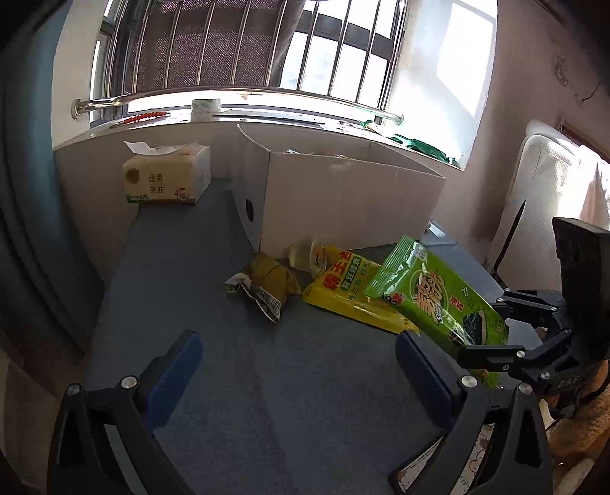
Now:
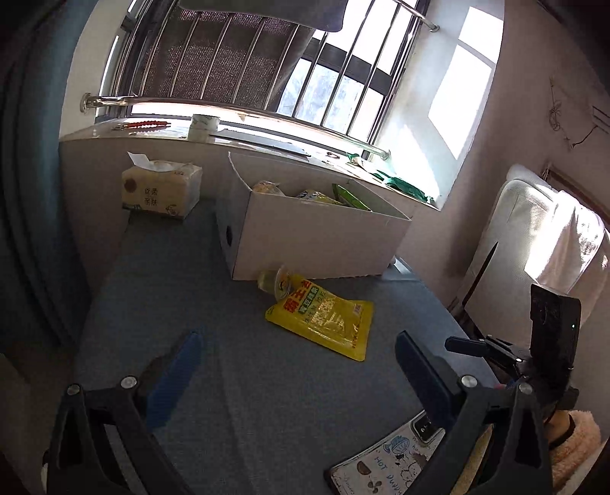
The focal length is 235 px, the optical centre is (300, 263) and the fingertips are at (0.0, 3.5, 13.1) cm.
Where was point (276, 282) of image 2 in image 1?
[311, 257]
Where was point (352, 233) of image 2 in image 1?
[389, 193]
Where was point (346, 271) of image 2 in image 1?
[383, 239]
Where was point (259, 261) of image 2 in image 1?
[288, 235]
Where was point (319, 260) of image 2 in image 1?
[355, 227]
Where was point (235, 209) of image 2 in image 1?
[254, 179]
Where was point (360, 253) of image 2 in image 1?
[397, 218]
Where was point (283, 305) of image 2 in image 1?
[323, 282]
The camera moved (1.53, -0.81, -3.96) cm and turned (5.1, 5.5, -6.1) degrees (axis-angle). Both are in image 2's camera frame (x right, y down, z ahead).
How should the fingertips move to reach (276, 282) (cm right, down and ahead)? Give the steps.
In image 1: (311, 257)
Lens distortion: small
Corrected for the turn = (311, 257) rotated by (-5.1, -5.5, 6.1) degrees = (288, 278)
Disparity in x = 288 - 276 = 12 px
Pixels from centre = 288 - 300 = -12 px
Depth = (focal length * move right - pixels from centre * move ahead) / disparity = (235 * 1.53 - (-12) * (-3.96)) / 12 = (359.55 - 47.52) / 12 = 312.03 / 12 = 26.0 cm
Right of the camera = (x - centre x) * depth / focal length = (276 - 300) * 26.0 / 235 = -2.7 cm
Down from the camera = (y - centre y) * depth / focal length = (282 - 263) * 26.0 / 235 = 2.1 cm
From the fingertips = (right, down, depth) - fingertips = (-2.7, 2.1, 26.0) - (0.0, 3.5, 13.1) = (-2.7, -1.4, 12.9) cm
Is that point where the fingertips would close? no
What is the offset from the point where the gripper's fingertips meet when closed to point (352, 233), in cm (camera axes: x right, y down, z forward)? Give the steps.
In image 1: (389, 193)
Lens distortion: too large to triangulate
Depth ≈ 31.8 cm
Right of the camera ≈ 7.2 cm
Down from the camera ≈ -4.2 cm
From the fingertips = (right, down, depth) - fingertips = (7.2, -4.2, 31.8) - (0.0, 3.5, 13.1) = (7.2, -7.7, 18.7) cm
Is that point where the fingertips would close? no
